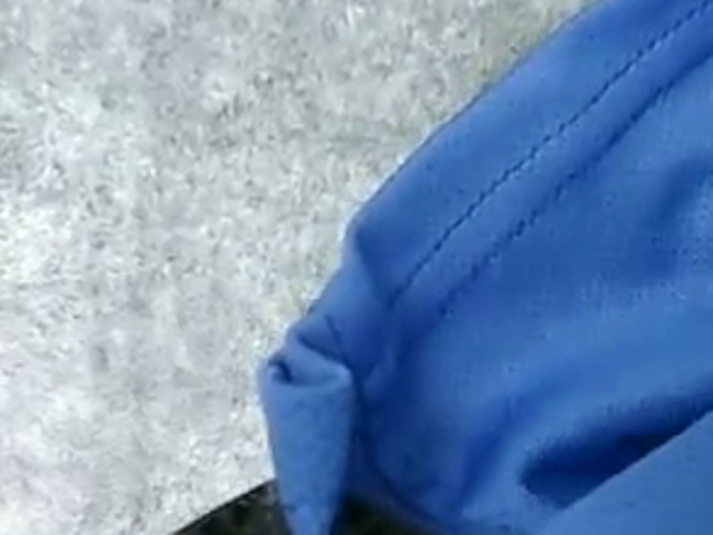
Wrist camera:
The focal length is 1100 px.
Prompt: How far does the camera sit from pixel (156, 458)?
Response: 19.4 centimetres

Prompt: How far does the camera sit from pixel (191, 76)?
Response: 17.6 centimetres

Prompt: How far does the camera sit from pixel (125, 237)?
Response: 18.4 centimetres

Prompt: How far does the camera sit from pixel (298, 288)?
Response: 18.5 centimetres

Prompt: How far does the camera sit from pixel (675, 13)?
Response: 15.4 centimetres

